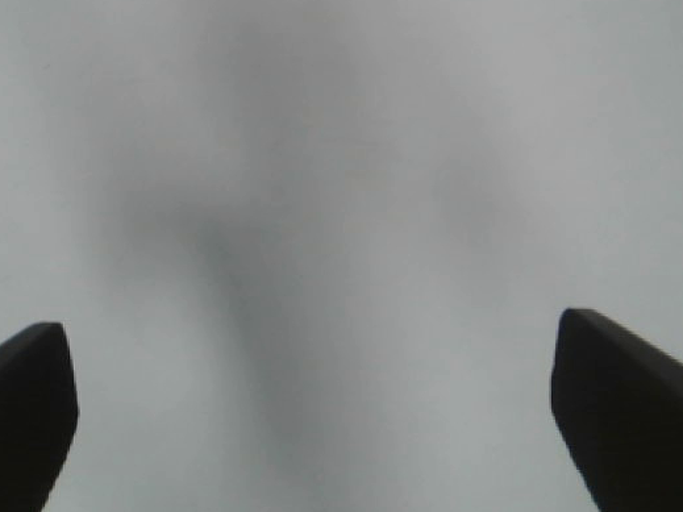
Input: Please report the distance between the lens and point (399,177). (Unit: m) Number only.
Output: 0.255
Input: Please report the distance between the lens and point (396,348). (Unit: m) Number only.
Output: 0.265
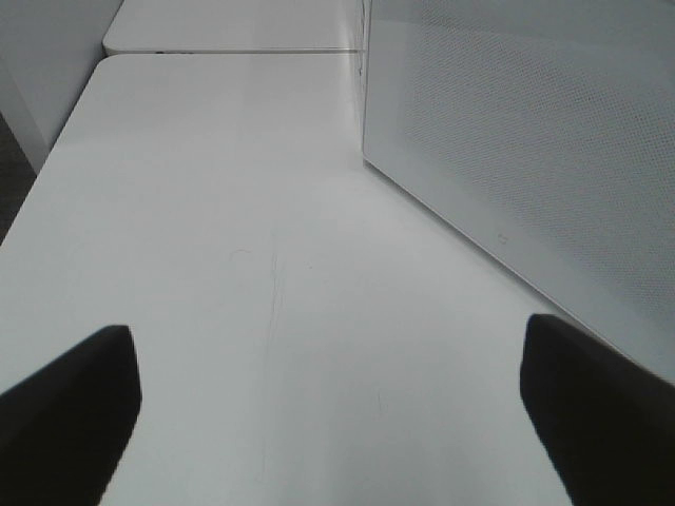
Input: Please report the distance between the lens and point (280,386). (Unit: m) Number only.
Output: 0.370
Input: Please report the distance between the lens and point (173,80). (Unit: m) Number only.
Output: 0.646
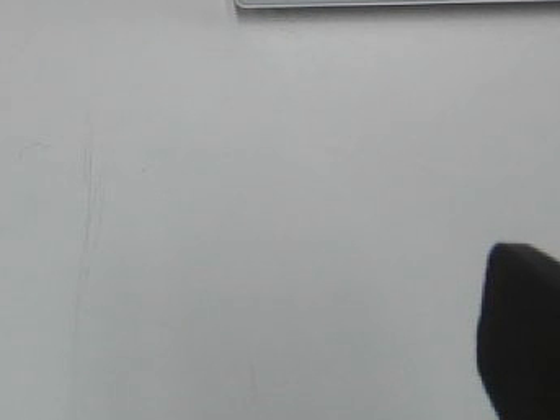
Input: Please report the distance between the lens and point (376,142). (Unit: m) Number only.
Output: 0.487
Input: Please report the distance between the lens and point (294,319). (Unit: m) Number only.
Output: 0.416
